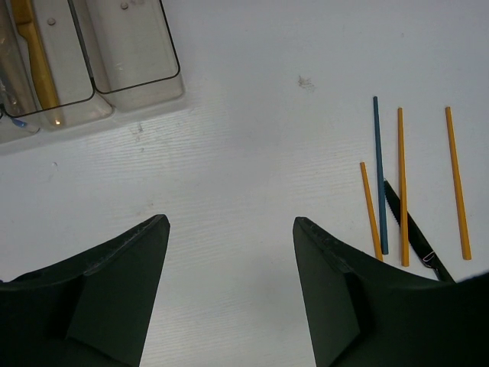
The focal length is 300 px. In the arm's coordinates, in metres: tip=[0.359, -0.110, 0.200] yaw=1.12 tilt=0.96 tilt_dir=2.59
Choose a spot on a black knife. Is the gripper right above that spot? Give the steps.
Black knife: pixel (422, 248)
Spot straight below the gripper: (214, 216)
Error right in the picture ≈ 0.245 m
Error up in the picture ≈ -0.038 m
Picture right, in the arm's axes = (cos(yaw), sin(yaw)) = (cos(1.12), sin(1.12)) = (0.436, 0.900)
Picture up, in the arm's axes = (-sin(yaw), cos(yaw)) = (-0.900, 0.436)
Move = error right × picture right + error up × picture up = 0.245 × (0.436, 0.900) + (-0.038) × (-0.900, 0.436) = (0.141, 0.204) m
Goal = tip + move = (0.359, -0.110) + (0.141, 0.204) = (0.500, 0.094) m
Length of the move = √(0.141² + 0.204²) = 0.248 m
Lined up (within 0.02 m)? 0.248 ≥ 0.02, so no
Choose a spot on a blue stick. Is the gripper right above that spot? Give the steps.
Blue stick: pixel (383, 217)
Spot straight below the gripper: (214, 216)
Error right in the picture ≈ 0.194 m
Error up in the picture ≈ -0.002 m
Picture right, in the arm's axes = (cos(yaw), sin(yaw)) = (cos(1.12), sin(1.12)) = (0.436, 0.900)
Picture up, in the arm's axes = (-sin(yaw), cos(yaw)) = (-0.900, 0.436)
Move = error right × picture right + error up × picture up = 0.194 × (0.436, 0.900) + (-0.002) × (-0.900, 0.436) = (0.086, 0.174) m
Goal = tip + move = (0.359, -0.110) + (0.086, 0.174) = (0.445, 0.064) m
Length of the move = √(0.086² + 0.174²) = 0.194 m
Lined up (within 0.02 m)? 0.194 ≥ 0.02, so no
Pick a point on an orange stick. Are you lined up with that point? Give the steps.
Orange stick: pixel (459, 195)
Spot straight below the gripper: (214, 216)
Error right in the picture ≈ 0.295 m
Error up in the picture ≈ 0.025 m
Picture right, in the arm's axes = (cos(yaw), sin(yaw)) = (cos(1.12), sin(1.12)) = (0.436, 0.900)
Picture up, in the arm's axes = (-sin(yaw), cos(yaw)) = (-0.900, 0.436)
Move = error right × picture right + error up × picture up = 0.295 × (0.436, 0.900) + 0.025 × (-0.900, 0.436) = (0.106, 0.276) m
Goal = tip + move = (0.359, -0.110) + (0.106, 0.276) = (0.465, 0.166) m
Length of the move = √(0.106² + 0.276²) = 0.296 m
Lined up (within 0.02 m)? 0.296 ≥ 0.02, so no
